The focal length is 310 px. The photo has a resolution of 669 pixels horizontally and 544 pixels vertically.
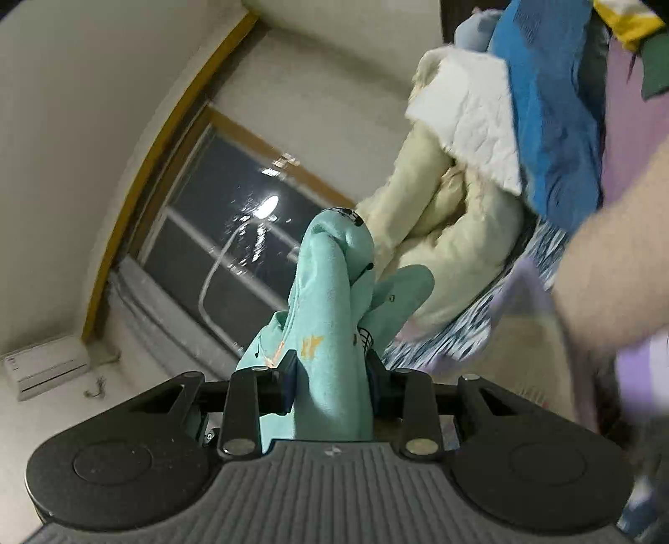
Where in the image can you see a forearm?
[606,272]

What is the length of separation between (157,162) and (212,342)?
133.7cm

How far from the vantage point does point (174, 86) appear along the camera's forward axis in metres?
1.586

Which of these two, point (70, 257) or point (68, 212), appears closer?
point (68, 212)

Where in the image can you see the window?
(234, 234)

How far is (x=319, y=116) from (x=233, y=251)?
0.994 m

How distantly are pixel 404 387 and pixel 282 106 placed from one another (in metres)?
1.975

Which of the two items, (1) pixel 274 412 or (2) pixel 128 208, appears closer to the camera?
(1) pixel 274 412

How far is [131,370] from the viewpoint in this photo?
2.226 m

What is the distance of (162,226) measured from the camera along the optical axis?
2.039 metres

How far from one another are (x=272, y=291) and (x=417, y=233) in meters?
1.340

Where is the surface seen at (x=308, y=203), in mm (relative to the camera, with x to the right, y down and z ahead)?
(-130, -468, 1808)

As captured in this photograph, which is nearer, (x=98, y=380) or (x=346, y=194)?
(x=346, y=194)

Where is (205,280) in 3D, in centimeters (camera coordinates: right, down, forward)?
(-84.0, -1.0, 198.2)

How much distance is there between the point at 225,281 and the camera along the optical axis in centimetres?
194.7

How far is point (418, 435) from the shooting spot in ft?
0.197

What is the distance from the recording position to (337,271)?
5.15 inches

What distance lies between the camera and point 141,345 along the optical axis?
2.032m

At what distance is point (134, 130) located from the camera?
1586 millimetres
